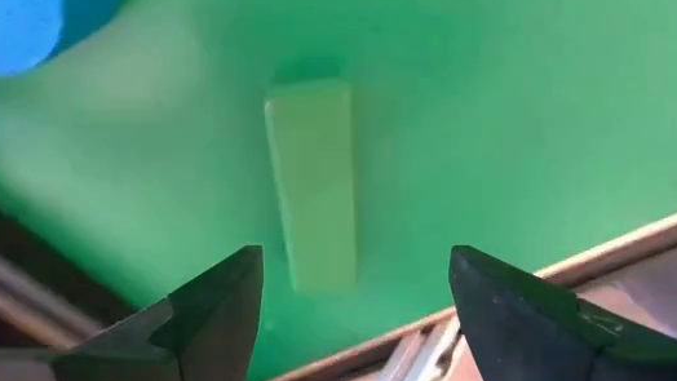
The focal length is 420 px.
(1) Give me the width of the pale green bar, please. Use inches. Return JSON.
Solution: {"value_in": 1.0}
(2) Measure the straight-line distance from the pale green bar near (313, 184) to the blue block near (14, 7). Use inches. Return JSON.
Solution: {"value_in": 3.5}
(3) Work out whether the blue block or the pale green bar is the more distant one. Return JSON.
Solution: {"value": "pale green bar"}
